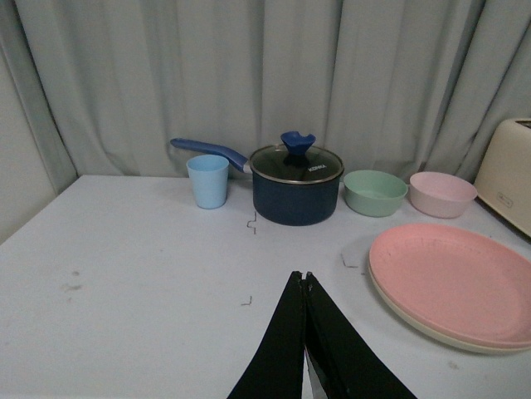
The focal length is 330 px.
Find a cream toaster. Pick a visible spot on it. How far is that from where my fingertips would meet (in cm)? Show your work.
Where the fingertips would meet: pixel (294, 274), depth ≈ 10.2 cm
Cream toaster: pixel (502, 183), depth ≈ 60.2 cm
Ahead = object depth - fingertip depth = 60.2 - 10.2 = 50.0 cm
Right of the fingertips ≈ 42.6 cm
Down from the fingertips ≈ -6.0 cm
Total distance = √(ahead² + right² + down²) = √(50.0² + 42.6² + (-6.0)²) = 66.0 cm
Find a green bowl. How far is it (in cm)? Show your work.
Location: (366, 199)
Edge pixels: (345, 193), (406, 193)
Size in the image = 406 - 345 = 61 px
True size ≈ 11.5 cm
Depth = focal length · true size / size in the image = 330 · 11.5 / 61 = 62.2 cm
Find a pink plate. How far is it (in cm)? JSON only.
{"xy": [452, 282], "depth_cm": 45.7}
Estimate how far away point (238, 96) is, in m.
0.607
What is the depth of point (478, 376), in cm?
34.9
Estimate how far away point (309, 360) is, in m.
0.085
